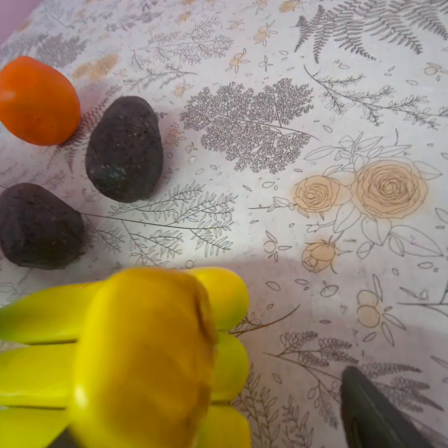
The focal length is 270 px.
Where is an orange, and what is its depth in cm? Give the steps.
Pixel: (34, 96)
Opposite edges: (19, 137), (54, 68)
Size in pixels = √((54 − 19)² + (137 − 68)²) = 77 px
Real size ≈ 7.4 cm
Distance = focal length × real size / size in pixels = 270 × 7.4 / 77 = 25.9 cm
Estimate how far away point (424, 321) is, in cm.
12.6
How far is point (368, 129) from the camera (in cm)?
17.9
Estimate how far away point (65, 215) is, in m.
0.197
